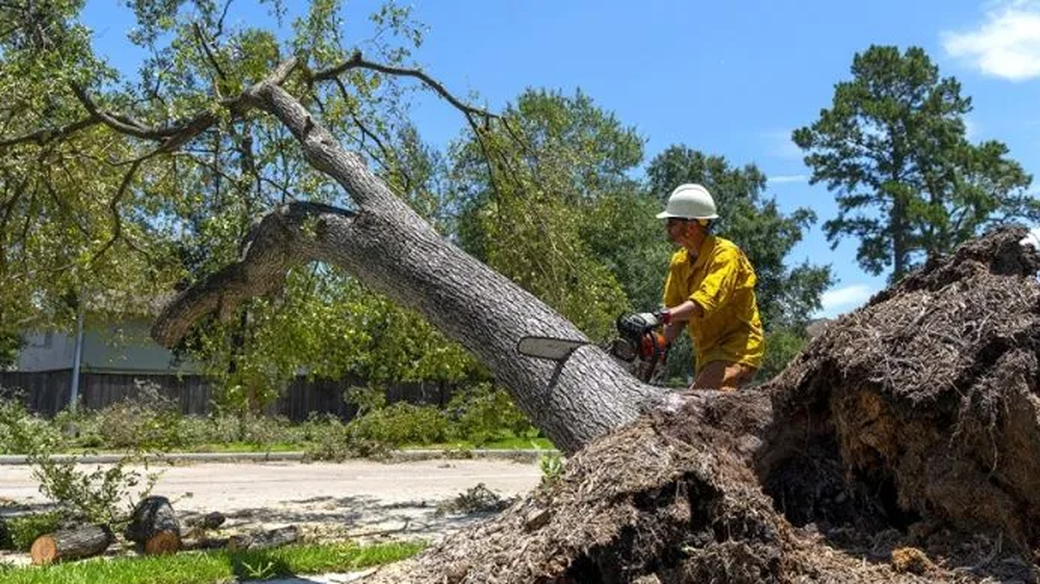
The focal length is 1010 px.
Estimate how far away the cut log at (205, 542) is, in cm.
771.1
